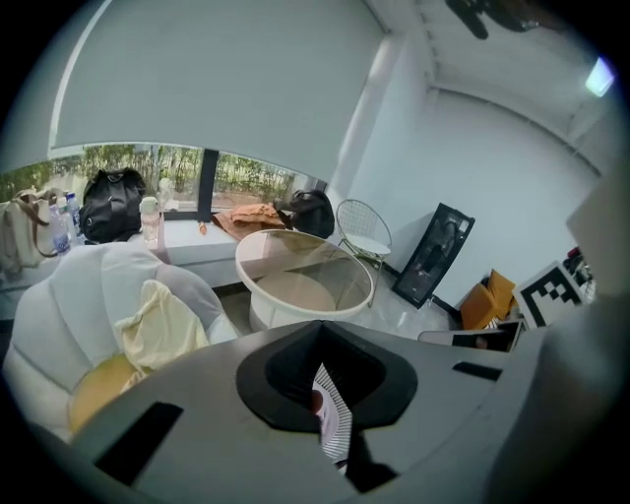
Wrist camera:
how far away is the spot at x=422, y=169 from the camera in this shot Roughly 1452 millimeters.
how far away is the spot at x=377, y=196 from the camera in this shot Roughly 1525 millimeters.
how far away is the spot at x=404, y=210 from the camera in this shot Roughly 1693 millimeters.
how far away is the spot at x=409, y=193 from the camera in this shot Roughly 1608 millimeters.
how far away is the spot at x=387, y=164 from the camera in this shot Roughly 1315 millimeters.
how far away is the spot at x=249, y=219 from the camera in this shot Roughly 748 millimeters.
